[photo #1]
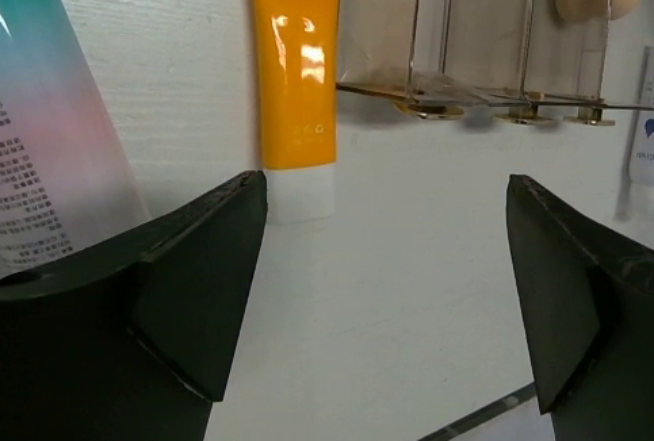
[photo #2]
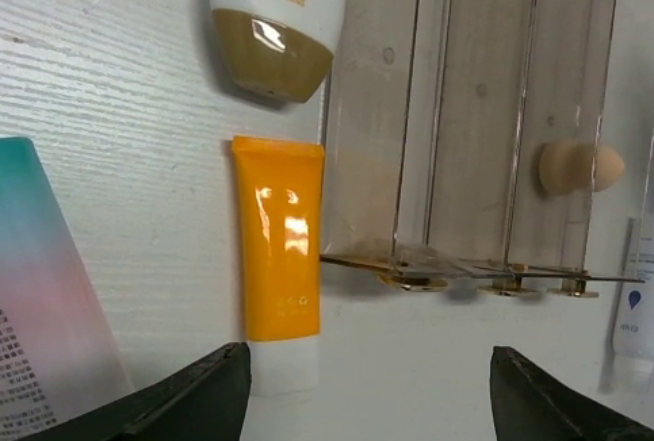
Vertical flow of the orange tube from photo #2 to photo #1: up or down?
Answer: up
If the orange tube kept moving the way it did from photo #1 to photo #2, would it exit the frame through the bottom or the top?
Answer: the bottom
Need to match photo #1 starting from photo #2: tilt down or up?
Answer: down
